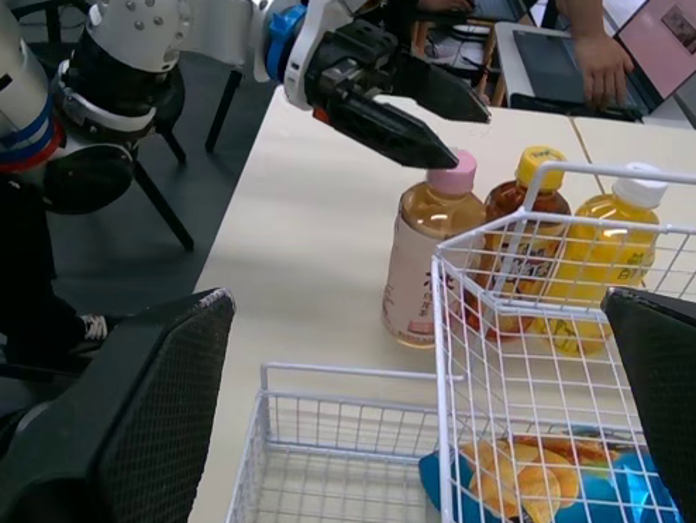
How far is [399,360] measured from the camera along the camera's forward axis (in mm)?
424

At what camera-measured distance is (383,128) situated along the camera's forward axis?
323mm

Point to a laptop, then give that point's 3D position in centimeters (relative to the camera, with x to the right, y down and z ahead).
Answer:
(676, 33), at (70.5, -49.0, 112.4)

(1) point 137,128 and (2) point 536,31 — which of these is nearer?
(1) point 137,128

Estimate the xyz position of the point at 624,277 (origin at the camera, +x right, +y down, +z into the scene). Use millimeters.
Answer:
(195, 11, 376)

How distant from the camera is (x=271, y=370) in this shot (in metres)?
0.413

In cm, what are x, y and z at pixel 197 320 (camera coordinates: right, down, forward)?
(-2.3, 0.9, 8.4)

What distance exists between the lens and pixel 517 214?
22.6 cm

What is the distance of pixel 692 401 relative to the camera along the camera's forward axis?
0.243 feet

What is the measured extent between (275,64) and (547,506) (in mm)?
296

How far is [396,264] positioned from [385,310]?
0.173 ft

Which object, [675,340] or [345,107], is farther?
[345,107]

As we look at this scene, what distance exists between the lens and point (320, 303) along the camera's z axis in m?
0.462

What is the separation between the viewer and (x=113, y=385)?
0.216 ft

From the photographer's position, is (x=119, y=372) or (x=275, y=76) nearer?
(x=119, y=372)

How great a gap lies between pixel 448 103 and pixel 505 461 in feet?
0.791

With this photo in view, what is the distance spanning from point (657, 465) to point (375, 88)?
12.57 inches

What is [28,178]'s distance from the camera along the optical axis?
0.398 metres
